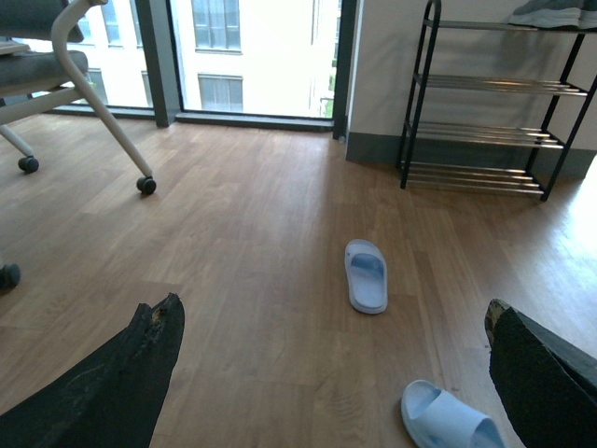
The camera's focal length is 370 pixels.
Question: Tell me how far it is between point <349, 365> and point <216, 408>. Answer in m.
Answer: 0.244 meters.

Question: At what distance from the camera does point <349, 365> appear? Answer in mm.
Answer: 683 millimeters.

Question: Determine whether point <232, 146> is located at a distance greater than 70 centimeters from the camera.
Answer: Yes.

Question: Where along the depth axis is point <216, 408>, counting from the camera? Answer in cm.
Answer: 60.7 centimeters.

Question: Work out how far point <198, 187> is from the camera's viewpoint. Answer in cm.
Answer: 129.4 centimeters.

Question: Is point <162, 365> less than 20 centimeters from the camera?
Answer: Yes.

